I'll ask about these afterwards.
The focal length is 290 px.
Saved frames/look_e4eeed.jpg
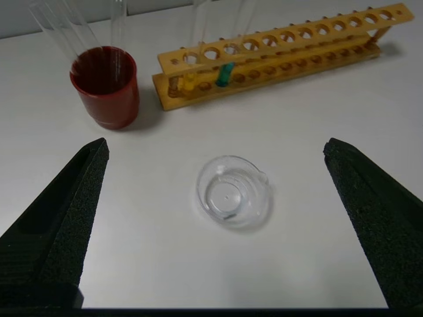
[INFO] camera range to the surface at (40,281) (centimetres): 6.4
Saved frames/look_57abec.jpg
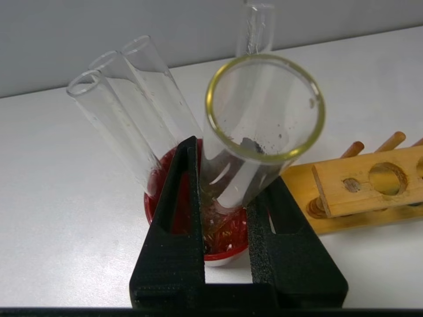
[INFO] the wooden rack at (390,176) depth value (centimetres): 19.0
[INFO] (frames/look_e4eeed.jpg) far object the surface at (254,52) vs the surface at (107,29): surface at (107,29)
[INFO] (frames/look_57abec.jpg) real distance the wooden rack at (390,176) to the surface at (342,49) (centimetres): 21.0
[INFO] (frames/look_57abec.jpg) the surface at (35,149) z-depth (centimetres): 31.2
